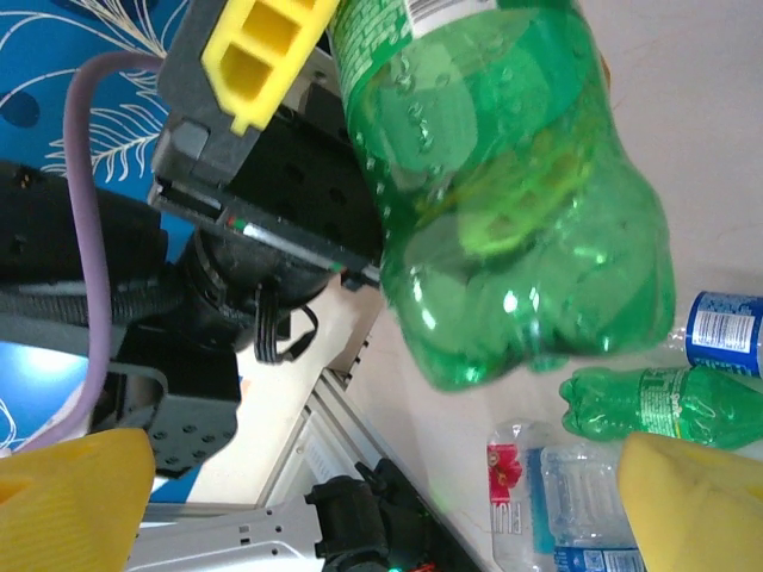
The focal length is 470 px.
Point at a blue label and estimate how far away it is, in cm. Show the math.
Pixel: (724, 321)
Opposite edges: (721, 370), (728, 294)
Size in pixels = sqrt((728 - 721)**2 + (370 - 294)**2) = 76 px
Actual size ~ 5.3 cm
Depth = focal length * actual size / size in pixels = 470 * 5.3 / 76 = 32.8 cm
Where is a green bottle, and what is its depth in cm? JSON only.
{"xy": [528, 255], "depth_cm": 8.8}
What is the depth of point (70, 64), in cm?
48.1
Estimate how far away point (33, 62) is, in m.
0.467
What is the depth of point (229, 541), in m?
0.387
